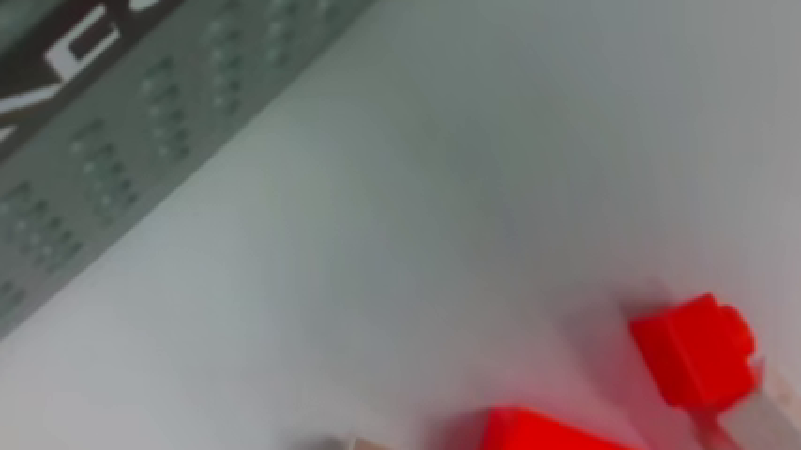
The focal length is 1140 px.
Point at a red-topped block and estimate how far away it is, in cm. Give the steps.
Location: (738, 392)
Opposite edges: (677, 305), (728, 407)
Size in pixels = √((728 − 677)² + (407 − 305)²) = 114 px
Physical size ≈ 1.7 cm
Distance from the camera = focal length × physical size ÷ size in pixels = 1140 × 1.7 ÷ 114 = 17.0 cm
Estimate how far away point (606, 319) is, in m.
0.20
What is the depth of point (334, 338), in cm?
19.4
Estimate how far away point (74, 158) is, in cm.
12.5
